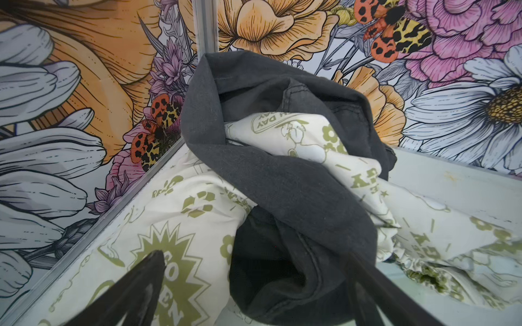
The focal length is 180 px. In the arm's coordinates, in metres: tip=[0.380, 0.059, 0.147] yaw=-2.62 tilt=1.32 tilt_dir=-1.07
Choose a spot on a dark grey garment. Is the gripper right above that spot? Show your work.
Dark grey garment: pixel (308, 222)
Where the gripper would land: (246, 296)
Offset right in the picture ≈ 0.044 m
Offset up in the picture ≈ 0.035 m
Picture right, in the arm's axes = (cos(yaw), sin(yaw)) = (cos(-2.62), sin(-2.62)) = (-0.867, -0.498)
Picture up, in the arm's axes = (-sin(yaw), cos(yaw)) = (0.498, -0.867)
Move = offset right × picture right + offset up × picture up = 0.044 × (-0.867, -0.498) + 0.035 × (0.498, -0.867) = (-0.021, -0.052) m
Goal = tip + move = (0.380, 0.059) + (-0.021, -0.052) = (0.359, 0.007) m
Distance to move = √((-0.021)² + (-0.052)²) = 0.056 m
Lined up (within 0.02 m)? 0.056 ≥ 0.02, so no
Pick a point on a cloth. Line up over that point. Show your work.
Cloth: pixel (457, 254)
Where the gripper would land: (246, 296)
Offset right in the picture ≈ 0.168 m
Offset up in the picture ≈ 0.024 m
Picture right, in the arm's axes = (cos(yaw), sin(yaw)) = (cos(-2.62), sin(-2.62)) = (-0.867, -0.498)
Picture up, in the arm's axes = (-sin(yaw), cos(yaw)) = (0.498, -0.867)
Move = offset right × picture right + offset up × picture up = 0.168 × (-0.867, -0.498) + 0.024 × (0.498, -0.867) = (-0.134, -0.104) m
Goal = tip + move = (0.380, 0.059) + (-0.134, -0.104) = (0.246, -0.045) m
Distance to move = √((-0.134)² + (-0.104)²) = 0.170 m
Lined up before the move (within 0.02 m)? 0.170 ≥ 0.02, so no
